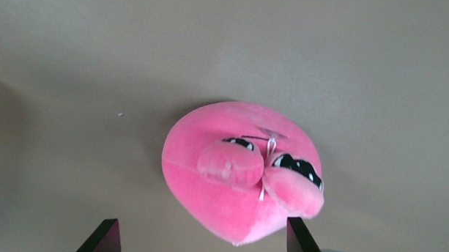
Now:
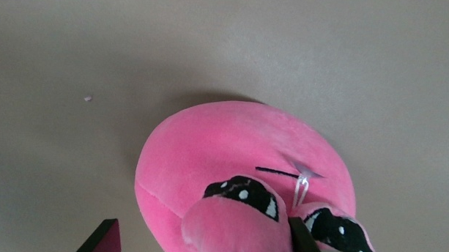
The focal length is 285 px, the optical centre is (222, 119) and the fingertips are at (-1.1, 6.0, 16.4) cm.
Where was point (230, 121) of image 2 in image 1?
[223, 111]
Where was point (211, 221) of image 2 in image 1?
[214, 151]
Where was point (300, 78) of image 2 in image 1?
[275, 83]
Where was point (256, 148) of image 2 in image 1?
[241, 125]
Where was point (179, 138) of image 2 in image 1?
[190, 125]
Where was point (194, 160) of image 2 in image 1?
[201, 135]
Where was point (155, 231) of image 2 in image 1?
[178, 189]
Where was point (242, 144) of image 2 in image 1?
[232, 123]
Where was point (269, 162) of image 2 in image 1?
[249, 132]
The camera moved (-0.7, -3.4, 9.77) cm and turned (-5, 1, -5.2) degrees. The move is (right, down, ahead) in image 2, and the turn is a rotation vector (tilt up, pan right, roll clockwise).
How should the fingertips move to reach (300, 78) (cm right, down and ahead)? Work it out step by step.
Match in image 1: (275, 83)
Lens distortion: small
Without the rotation = (275, 83) rotated by (5, -1, 5.2) degrees = (275, 62)
Shift in x = 275 - 300 = -25 px
Pixels from centre = 275 - 222 = 53 px
Depth = (focal length * move right - pixels from centre * move ahead) / shift = (285 * (-0.7) - 53 * 9.77) / (-25) = (-199.5 - 517.81) / (-25) = -717.31 / (-25) = 28.7 cm
Right of the camera = (x - centre x) * depth / focal length = (300 - 222) * 28.7 / 285 = 7.9 cm
Down from the camera = (y - centre y) * depth / focal length = (78 - 119) * 28.7 / 285 = -4.1 cm
From the fingertips = (right, down, depth) - fingertips = (7.9, -4.1, 28.7) - (-1.1, 6.0, 16.4) = (9.0, -10.1, 12.3) cm
If I closed now, would that point be between the fingertips? no
